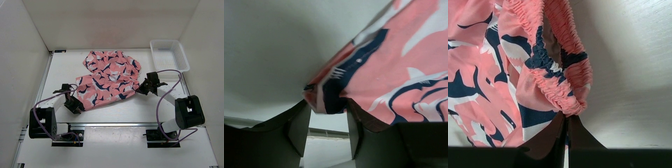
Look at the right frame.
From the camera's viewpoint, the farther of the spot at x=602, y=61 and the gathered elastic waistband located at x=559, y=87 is the spot at x=602, y=61.
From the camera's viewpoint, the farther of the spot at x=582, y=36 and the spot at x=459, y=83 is the spot at x=459, y=83.
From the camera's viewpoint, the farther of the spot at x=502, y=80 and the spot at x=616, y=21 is the spot at x=502, y=80.
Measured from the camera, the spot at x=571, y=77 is 5.7 inches away.
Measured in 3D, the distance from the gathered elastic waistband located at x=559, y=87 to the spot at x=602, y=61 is 1.9 inches.
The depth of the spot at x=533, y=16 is 5.3 inches.
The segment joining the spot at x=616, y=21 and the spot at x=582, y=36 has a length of 1.2 inches.
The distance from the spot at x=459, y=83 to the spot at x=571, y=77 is 9.6 inches.
